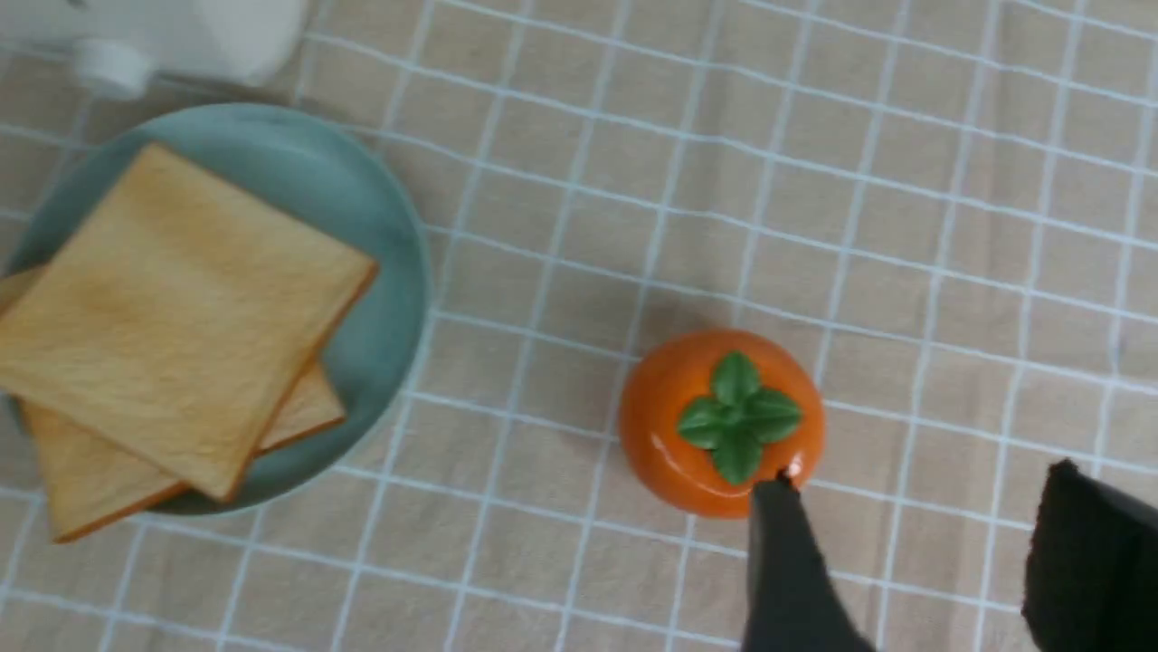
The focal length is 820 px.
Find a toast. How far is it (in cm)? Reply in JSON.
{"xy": [178, 313], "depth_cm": 34.2}
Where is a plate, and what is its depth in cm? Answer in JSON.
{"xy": [271, 148], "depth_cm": 39.6}
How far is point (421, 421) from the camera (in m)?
0.383
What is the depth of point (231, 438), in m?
0.332
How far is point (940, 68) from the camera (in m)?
0.435
